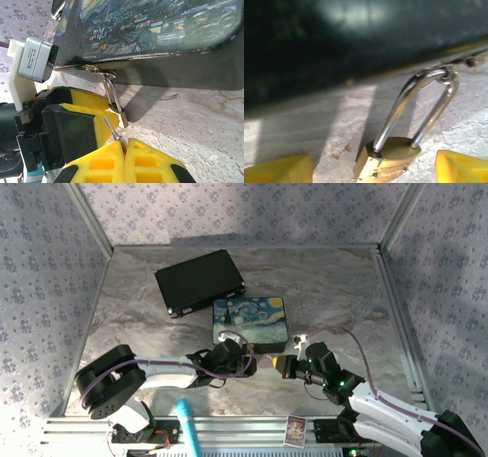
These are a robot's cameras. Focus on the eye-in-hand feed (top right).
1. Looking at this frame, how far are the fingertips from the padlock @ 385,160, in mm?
12 millimetres
